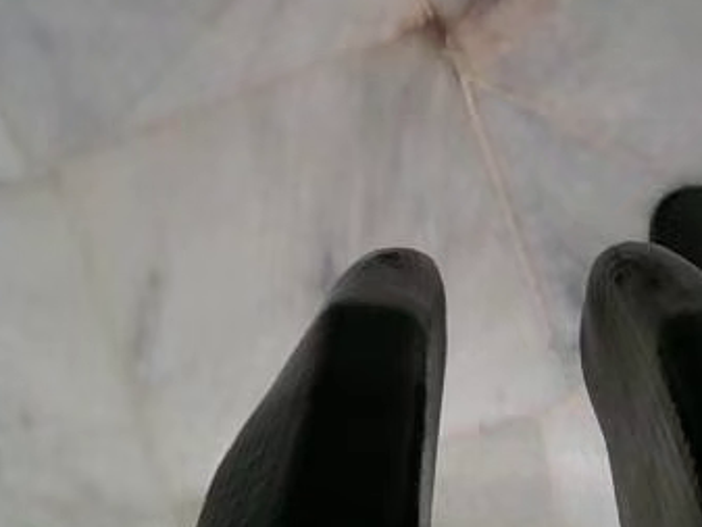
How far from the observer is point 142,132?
75.9cm

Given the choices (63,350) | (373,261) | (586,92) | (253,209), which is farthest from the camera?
(63,350)

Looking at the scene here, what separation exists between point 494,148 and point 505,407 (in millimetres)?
208

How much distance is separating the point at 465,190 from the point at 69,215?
0.369 m

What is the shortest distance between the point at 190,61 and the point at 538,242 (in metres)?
0.333

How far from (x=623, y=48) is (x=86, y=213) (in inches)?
19.32

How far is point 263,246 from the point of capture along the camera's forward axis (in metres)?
0.734

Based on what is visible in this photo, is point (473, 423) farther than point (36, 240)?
No

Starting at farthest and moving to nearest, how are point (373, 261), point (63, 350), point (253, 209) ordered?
point (63, 350)
point (253, 209)
point (373, 261)

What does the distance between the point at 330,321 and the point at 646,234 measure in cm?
59.2

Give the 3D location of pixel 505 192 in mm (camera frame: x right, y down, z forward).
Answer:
(122, -56, 657)

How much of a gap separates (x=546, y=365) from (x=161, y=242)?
0.351 metres

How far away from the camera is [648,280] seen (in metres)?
0.082

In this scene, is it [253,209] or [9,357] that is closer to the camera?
[253,209]

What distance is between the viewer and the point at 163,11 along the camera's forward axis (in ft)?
2.415

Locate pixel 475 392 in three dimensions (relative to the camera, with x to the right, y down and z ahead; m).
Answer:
(0.103, 0.104, 0.687)

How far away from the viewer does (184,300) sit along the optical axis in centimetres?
76.9

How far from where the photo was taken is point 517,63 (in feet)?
2.102

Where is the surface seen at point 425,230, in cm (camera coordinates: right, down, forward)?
(6.2, -2.8, 68.3)

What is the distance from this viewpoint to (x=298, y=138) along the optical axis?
0.709 m

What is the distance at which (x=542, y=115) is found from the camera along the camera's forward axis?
2.097ft

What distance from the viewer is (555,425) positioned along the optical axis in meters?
0.668

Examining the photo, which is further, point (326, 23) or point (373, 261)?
point (326, 23)
